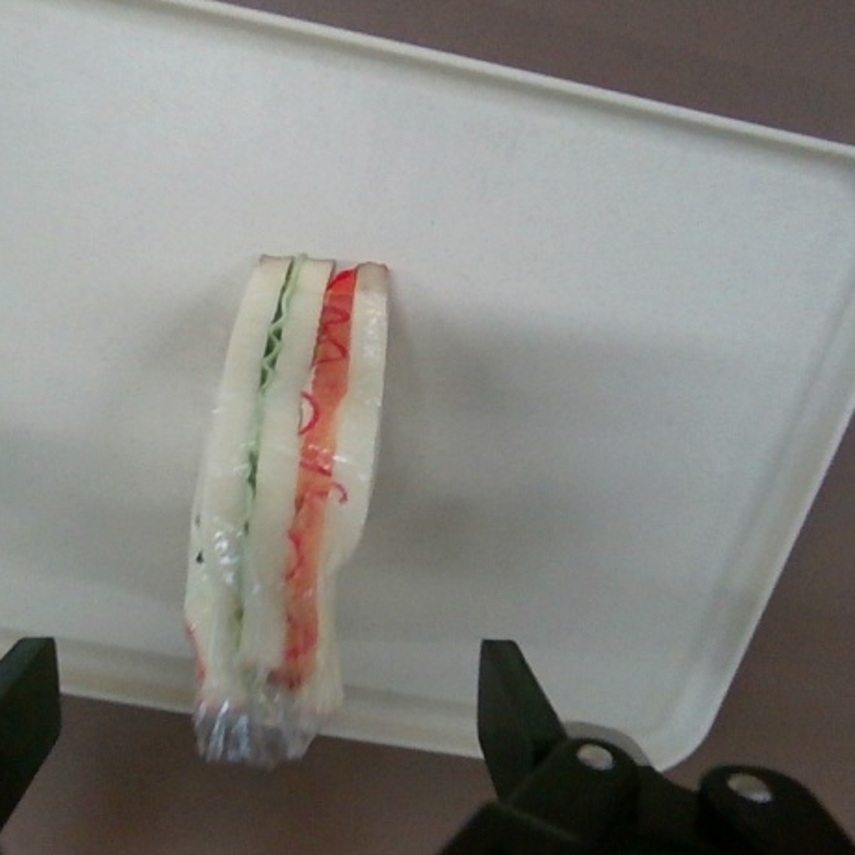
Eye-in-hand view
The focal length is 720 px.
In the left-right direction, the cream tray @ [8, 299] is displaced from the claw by 10.3 cm to the left.
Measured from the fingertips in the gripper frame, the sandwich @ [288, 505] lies 0.1 cm to the right, 2.2 cm up and 4.0 cm forward.
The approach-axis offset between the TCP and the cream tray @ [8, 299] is 11.2 cm.
